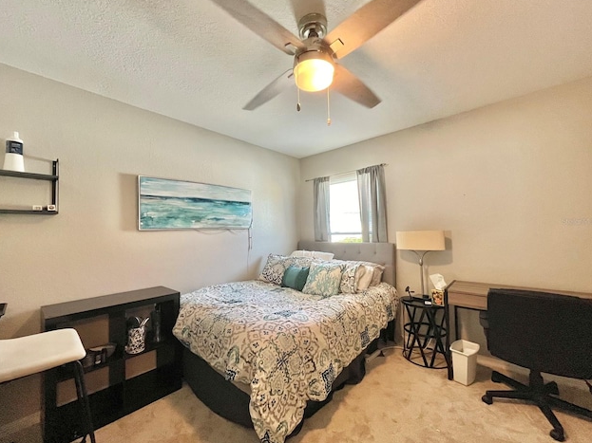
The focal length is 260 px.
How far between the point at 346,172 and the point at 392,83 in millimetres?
1614

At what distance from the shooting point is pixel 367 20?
3.98 ft

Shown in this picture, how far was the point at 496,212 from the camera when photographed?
8.45 ft

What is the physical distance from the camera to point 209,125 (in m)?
3.00

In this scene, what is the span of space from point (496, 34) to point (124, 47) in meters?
2.43

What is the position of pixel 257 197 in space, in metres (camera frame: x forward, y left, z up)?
(3.67, 0.55, 0.34)

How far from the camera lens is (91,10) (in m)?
1.42

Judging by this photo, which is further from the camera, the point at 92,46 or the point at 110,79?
the point at 110,79

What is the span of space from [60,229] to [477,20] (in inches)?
129

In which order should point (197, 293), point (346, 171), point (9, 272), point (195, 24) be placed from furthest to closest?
point (346, 171)
point (197, 293)
point (9, 272)
point (195, 24)

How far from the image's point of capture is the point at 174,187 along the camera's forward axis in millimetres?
2758

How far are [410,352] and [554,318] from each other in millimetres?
1335

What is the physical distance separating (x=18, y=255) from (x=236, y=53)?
2.16 m

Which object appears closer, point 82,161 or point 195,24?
point 195,24

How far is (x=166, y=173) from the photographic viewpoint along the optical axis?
2729mm

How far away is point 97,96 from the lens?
2279 mm

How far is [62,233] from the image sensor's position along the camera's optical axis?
6.75 feet

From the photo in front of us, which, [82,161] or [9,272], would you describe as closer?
[9,272]

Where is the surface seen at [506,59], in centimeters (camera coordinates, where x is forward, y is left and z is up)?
(190, -155, 120)

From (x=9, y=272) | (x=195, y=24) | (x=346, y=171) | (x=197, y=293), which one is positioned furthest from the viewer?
(x=346, y=171)

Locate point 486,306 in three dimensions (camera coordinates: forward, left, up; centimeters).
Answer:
(217, -159, -72)

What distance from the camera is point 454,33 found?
5.37 feet

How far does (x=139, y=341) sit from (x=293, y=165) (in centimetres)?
315
